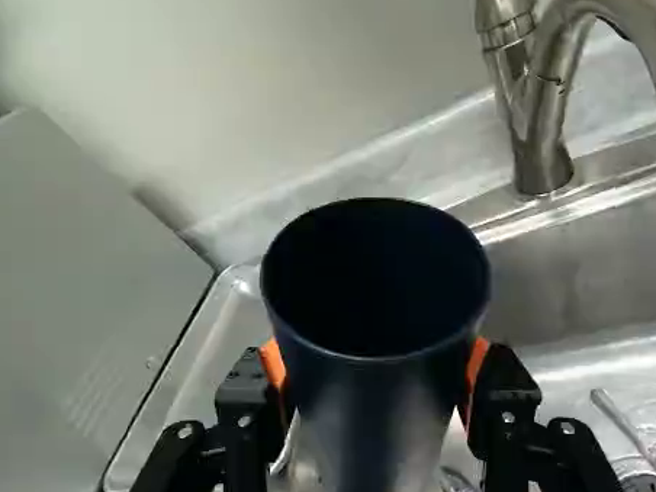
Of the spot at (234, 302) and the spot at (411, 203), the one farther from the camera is the spot at (234, 302).
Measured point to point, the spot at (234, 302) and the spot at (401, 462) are 471 mm apart.
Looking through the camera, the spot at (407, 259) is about 157 mm away.
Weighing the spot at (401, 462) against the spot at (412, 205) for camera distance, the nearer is the spot at (401, 462).
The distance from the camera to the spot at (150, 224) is 510 mm.
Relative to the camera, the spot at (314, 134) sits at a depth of 477 mm.
